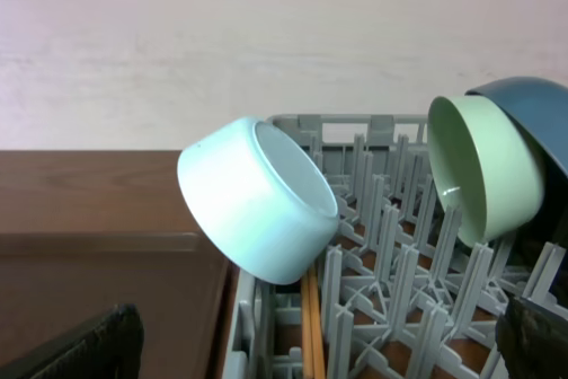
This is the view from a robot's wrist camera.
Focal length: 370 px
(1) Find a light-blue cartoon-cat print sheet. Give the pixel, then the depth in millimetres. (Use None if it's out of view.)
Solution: None
